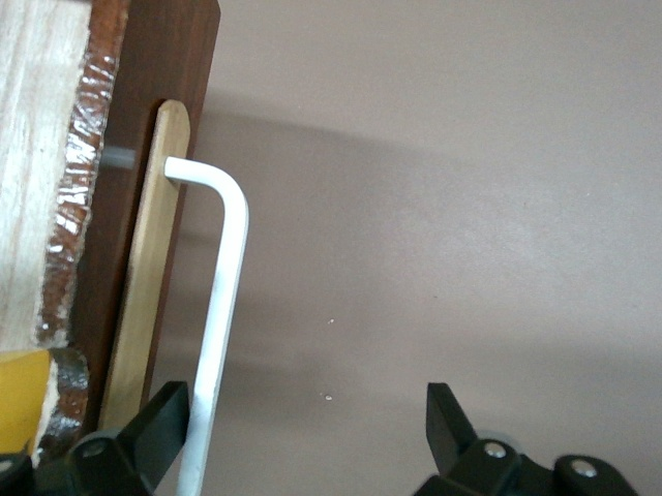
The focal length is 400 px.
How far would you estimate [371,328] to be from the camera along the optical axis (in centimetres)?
28.7

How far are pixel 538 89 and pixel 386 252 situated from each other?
166mm

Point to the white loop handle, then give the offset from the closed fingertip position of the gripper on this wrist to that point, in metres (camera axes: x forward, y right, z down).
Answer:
(211, 331), offset (-0.025, -0.032, -0.035)

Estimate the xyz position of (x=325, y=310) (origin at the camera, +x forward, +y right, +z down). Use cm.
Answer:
(28.7, -0.6, 4.1)

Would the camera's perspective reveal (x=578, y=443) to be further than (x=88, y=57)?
Yes

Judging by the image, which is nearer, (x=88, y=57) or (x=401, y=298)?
(x=88, y=57)

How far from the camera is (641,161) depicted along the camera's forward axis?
0.294 metres

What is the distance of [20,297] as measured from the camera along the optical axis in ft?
0.465

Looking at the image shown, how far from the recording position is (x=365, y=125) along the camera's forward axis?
292mm

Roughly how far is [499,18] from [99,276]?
318 mm

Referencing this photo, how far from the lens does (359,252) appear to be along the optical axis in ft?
0.947

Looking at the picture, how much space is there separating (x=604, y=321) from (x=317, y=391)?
0.215 meters

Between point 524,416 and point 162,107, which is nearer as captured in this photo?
point 162,107

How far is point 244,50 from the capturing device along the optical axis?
0.291m

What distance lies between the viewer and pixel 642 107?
0.968 ft

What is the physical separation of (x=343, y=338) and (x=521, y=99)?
0.219 metres

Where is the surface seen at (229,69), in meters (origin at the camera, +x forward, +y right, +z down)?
(0.291, -0.077, -0.133)

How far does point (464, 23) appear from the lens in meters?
0.295
